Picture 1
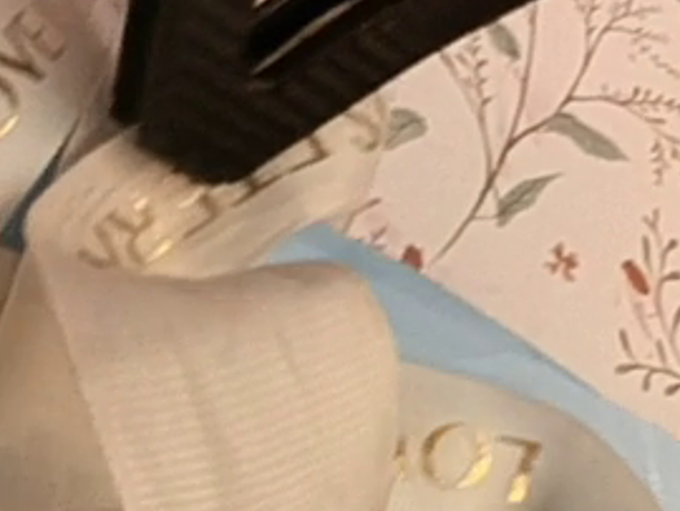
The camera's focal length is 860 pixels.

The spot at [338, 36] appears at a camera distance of 10.9 centimetres.
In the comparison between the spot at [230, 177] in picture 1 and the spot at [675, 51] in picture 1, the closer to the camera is the spot at [230, 177] in picture 1.
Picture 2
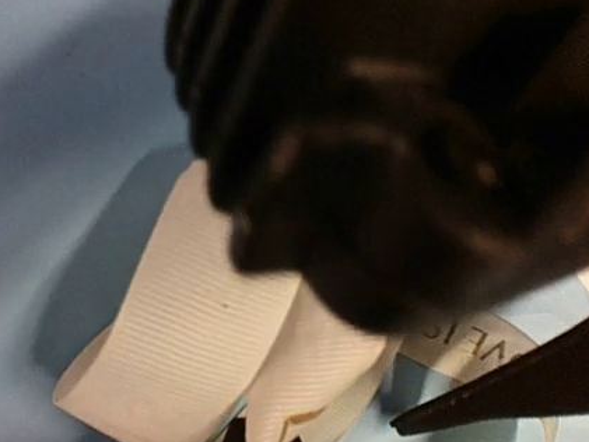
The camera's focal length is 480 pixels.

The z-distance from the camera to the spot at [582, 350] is 7.7 centimetres.
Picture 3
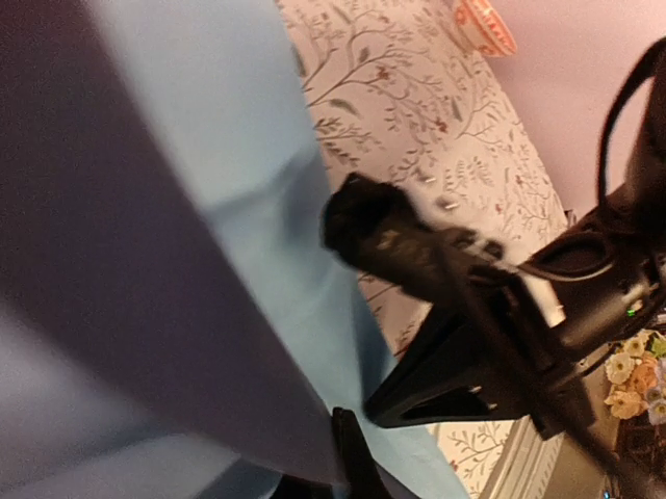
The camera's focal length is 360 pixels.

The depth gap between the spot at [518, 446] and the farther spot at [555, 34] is 13.5 centimetres.
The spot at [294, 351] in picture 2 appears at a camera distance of 8.5 centimetres.
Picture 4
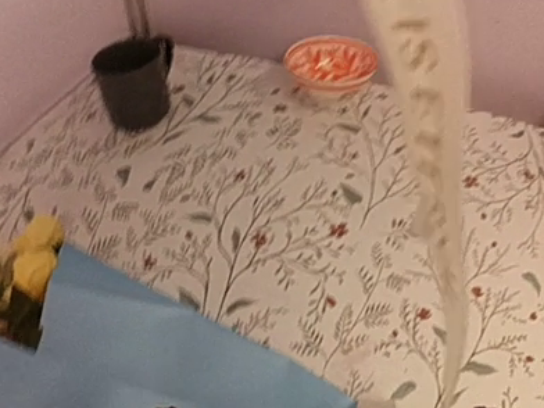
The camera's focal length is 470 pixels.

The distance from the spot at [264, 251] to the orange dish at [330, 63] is 29.5 centimetres.
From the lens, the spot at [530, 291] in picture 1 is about 20.5 centimetres away.
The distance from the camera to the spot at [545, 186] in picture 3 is 46.7 centimetres.
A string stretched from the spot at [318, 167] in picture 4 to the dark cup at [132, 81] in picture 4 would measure 23.5 centimetres.
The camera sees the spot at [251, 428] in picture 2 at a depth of 8.1 centimetres.
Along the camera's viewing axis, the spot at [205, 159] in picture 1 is 11.2 centimetres out.
